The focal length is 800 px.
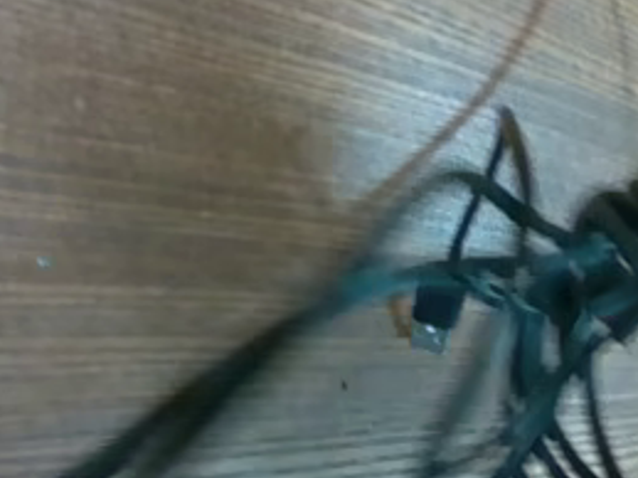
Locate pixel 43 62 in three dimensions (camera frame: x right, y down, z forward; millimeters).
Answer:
(-57, -38, 187)

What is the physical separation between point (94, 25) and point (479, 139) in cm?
12.2

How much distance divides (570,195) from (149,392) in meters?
0.164

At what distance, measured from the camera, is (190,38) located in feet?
0.667

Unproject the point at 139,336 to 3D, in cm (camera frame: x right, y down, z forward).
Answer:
(-4.2, 2.4, 20.8)

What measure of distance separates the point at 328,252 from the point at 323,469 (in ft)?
0.218

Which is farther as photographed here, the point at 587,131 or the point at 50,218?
the point at 587,131

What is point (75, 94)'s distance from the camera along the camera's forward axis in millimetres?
191

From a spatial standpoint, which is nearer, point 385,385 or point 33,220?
point 33,220

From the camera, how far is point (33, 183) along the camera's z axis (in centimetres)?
19.0

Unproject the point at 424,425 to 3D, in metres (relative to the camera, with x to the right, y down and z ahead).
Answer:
(0.036, 0.062, 0.264)

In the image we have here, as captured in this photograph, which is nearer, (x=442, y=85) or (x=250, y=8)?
(x=250, y=8)

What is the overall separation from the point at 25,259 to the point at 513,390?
0.563 ft

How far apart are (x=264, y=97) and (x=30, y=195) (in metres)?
0.061

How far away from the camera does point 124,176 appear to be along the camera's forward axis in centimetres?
20.0

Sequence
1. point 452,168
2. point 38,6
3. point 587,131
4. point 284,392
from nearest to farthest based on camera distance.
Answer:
point 38,6, point 284,392, point 452,168, point 587,131

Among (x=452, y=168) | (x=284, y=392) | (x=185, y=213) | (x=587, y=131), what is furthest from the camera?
(x=587, y=131)

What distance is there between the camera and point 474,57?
0.825ft

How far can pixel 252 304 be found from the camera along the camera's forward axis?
0.223 meters

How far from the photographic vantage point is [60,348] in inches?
7.81

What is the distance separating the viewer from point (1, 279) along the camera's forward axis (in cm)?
19.0

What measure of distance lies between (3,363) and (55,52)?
0.069m

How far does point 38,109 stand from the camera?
7.40 inches
